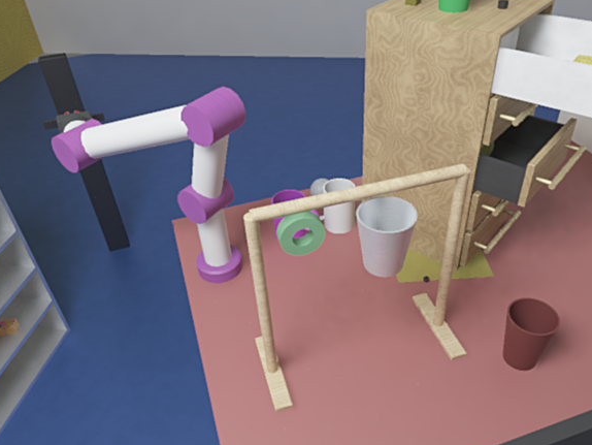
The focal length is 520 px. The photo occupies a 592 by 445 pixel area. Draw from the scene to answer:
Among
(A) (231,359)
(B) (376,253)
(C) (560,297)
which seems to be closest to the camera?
(B) (376,253)

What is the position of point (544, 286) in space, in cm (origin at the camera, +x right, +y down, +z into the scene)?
(51.5, 13.3, 106.5)

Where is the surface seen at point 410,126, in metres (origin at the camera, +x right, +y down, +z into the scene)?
(0.225, -0.187, 1.006)

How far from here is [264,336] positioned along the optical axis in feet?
2.831

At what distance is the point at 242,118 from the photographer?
2.961ft

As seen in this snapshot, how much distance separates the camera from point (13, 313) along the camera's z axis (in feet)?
6.794

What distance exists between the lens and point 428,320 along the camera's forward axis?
1.000 metres

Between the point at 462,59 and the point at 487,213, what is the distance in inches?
14.15

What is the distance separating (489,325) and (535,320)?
0.103m

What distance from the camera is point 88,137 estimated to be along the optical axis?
3.188 ft

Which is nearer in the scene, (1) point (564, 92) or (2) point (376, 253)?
(2) point (376, 253)

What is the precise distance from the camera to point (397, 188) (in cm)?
75.0

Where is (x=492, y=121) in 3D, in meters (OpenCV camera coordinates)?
(0.343, -0.176, 0.897)

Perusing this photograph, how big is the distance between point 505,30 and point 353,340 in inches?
23.65

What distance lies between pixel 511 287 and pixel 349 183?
42.3 cm

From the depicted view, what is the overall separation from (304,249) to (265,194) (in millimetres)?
2228

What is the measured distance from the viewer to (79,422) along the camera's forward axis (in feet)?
6.217

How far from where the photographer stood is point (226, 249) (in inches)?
43.70

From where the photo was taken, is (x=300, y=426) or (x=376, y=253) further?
(x=300, y=426)

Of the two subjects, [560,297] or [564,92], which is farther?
[560,297]

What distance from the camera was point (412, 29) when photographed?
35.43 inches

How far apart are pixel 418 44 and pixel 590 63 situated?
286 mm

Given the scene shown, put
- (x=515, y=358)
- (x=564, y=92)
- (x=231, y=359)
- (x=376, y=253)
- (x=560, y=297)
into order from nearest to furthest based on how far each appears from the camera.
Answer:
(x=376, y=253), (x=564, y=92), (x=515, y=358), (x=231, y=359), (x=560, y=297)
